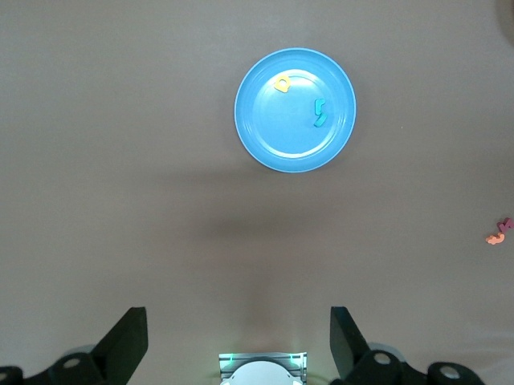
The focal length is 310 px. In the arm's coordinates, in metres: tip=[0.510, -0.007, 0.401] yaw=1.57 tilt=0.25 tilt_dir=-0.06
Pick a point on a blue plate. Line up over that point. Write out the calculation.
Blue plate: pixel (277, 122)
Spot straight below the gripper: (255, 157)
Error right in the picture ~ 0.038 m
Error up in the picture ~ 0.056 m
Picture right, in the arm's axes = (cos(yaw), sin(yaw)) = (cos(1.57), sin(1.57)) = (0.001, 1.000)
Picture up, in the arm's axes = (-sin(yaw), cos(yaw)) = (-1.000, 0.001)
Move = error right * picture right + error up * picture up = 0.038 * (0.001, 1.000) + 0.056 * (-1.000, 0.001) = (-0.056, 0.038) m
Target = tip + move = (0.510, -0.007) + (-0.056, 0.038) = (0.454, 0.031) m
Distance to move = sqrt((-0.056)**2 + 0.038**2) = 0.068 m
Lined up to begin with (within 0.02 m)? 0.068 >= 0.02, so no
